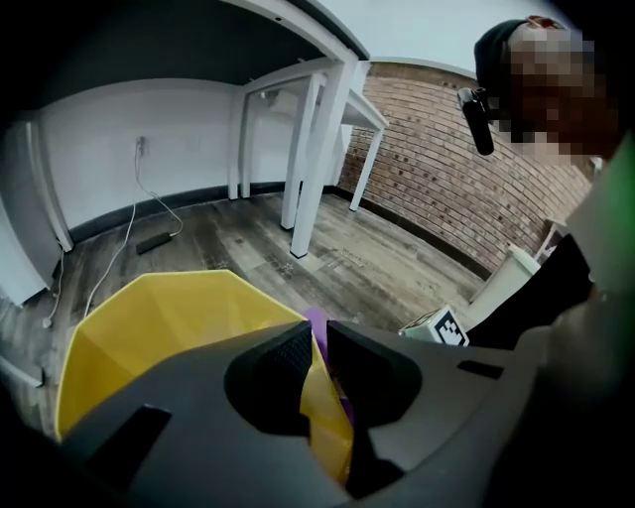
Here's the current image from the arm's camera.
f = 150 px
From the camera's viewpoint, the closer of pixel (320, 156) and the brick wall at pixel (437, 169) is pixel (320, 156).
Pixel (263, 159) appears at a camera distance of 95.7 centimetres.
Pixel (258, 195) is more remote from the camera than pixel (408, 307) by 56.3 centimetres.
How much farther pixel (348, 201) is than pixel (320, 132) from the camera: 111.0 centimetres.
